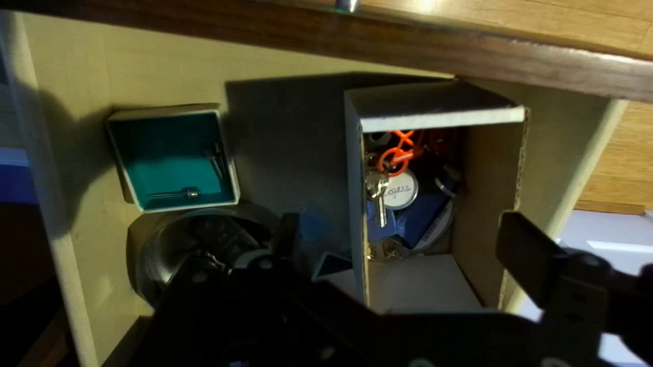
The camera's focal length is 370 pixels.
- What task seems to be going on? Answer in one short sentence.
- The gripper seems to be reaching into a drawer, perhaps to pick up or put away an item.
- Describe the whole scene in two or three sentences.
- The camera looks down into an open wooden drawer holding a small box with a teal interior, a round metal container and a larger open box filled with keys and other small items. Dark gripper parts cover much of the lower edge of the view. Light wooden surfaces are visible around the drawer.
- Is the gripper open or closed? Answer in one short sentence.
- The gripper appears to be open.
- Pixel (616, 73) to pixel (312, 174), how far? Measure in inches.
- 7.4 in.
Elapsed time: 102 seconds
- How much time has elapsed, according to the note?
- 102 seconds
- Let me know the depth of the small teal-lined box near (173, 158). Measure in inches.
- 10.2 in.
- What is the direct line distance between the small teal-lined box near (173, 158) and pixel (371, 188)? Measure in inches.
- 5.4 in.
